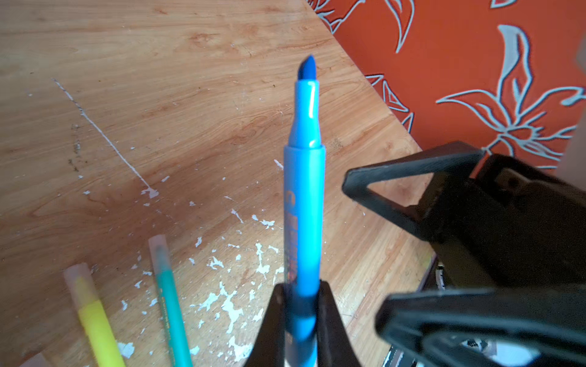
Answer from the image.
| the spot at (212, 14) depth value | 0.40 metres |
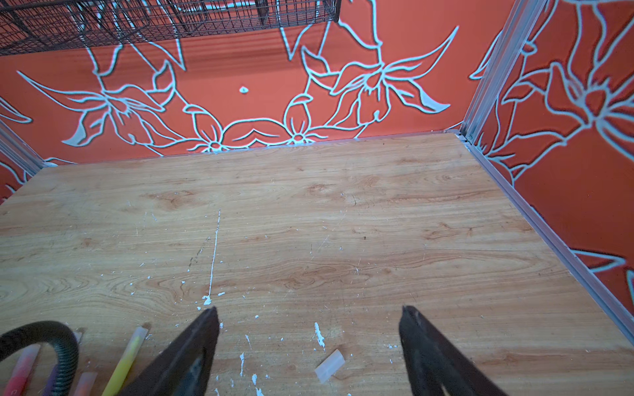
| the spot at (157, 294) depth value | 0.35 metres |
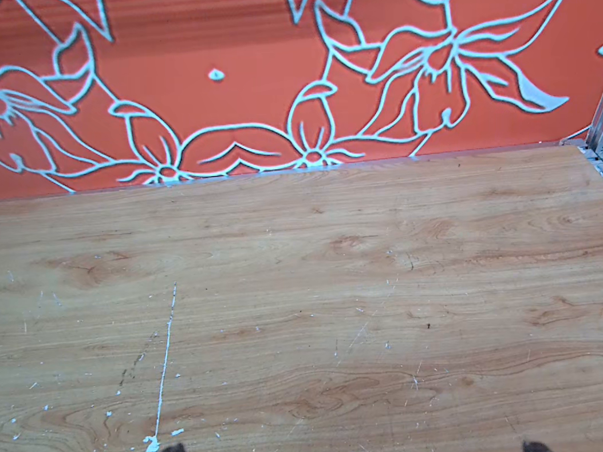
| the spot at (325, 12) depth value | 0.50 metres |
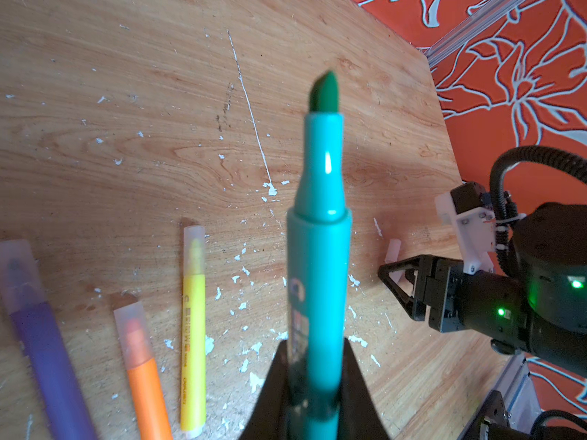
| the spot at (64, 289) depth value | 0.16 metres |
